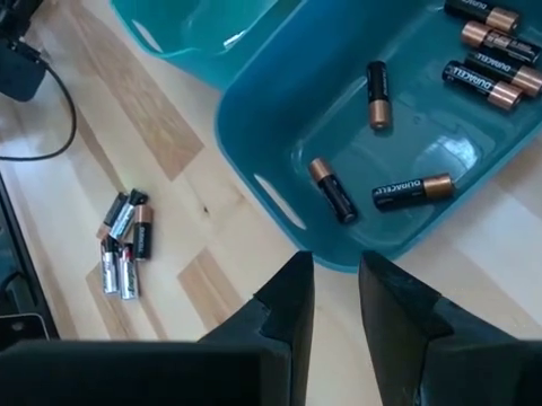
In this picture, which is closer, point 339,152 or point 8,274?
point 339,152

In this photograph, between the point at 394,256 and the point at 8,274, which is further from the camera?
the point at 8,274

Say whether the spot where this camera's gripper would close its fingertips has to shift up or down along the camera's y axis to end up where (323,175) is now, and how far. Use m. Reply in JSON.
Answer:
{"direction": "up", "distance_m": 0.039}

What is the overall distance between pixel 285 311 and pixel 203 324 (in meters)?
0.242

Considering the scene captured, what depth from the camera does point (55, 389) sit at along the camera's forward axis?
3.7 cm

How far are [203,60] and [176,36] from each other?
0.124 m

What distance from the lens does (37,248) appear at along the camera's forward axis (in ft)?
1.358

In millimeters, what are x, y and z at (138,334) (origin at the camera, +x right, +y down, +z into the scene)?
(-113, 113, 320)

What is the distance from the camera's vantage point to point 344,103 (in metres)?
0.273

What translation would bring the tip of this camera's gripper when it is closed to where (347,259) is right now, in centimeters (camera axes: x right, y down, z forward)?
(2.1, 1.0, 7.9)

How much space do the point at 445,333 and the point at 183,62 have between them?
10.27 inches

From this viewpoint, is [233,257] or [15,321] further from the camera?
[15,321]

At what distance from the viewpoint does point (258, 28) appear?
278mm

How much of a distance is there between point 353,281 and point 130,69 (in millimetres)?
335

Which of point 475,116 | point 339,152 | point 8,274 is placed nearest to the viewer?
point 475,116

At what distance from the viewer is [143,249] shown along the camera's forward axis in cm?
32.7

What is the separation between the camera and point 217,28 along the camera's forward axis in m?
0.363

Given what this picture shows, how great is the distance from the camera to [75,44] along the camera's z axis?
0.479 meters

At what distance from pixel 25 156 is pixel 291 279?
499 mm

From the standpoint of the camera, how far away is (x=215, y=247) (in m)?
0.304

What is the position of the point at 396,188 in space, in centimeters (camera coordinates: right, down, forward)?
(8.0, -0.9, 22.8)

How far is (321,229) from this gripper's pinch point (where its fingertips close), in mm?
122

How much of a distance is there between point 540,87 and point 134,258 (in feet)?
1.083

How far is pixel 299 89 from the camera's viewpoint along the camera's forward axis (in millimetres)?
254

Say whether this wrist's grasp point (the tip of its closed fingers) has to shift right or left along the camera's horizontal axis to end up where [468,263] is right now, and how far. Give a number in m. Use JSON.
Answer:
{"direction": "right", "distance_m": 0.101}

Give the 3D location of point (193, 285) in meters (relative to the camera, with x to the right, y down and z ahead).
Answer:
(-0.063, 0.068, 0.305)

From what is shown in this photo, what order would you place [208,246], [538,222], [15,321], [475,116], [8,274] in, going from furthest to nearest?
1. [8,274]
2. [15,321]
3. [208,246]
4. [475,116]
5. [538,222]
